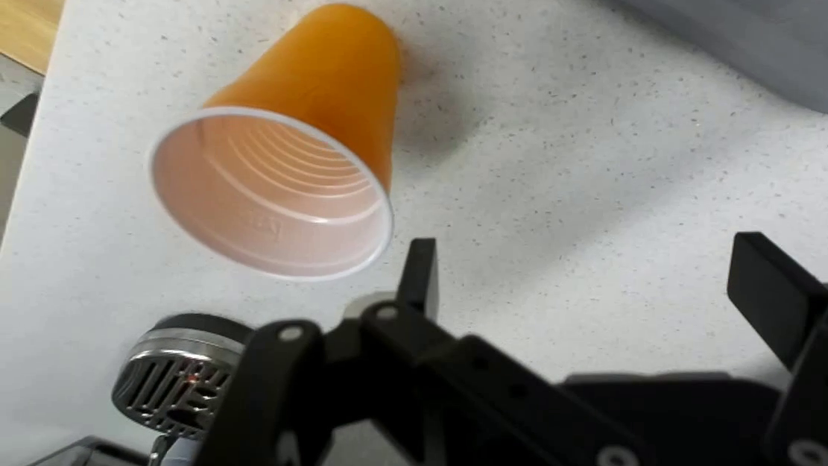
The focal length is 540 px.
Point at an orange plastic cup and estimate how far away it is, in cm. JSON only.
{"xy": [273, 162], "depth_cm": 26.0}
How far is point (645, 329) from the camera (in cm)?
45.1
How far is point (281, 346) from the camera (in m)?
0.102
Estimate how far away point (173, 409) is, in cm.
51.6
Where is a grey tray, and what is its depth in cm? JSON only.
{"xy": [820, 8], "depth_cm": 25.7}
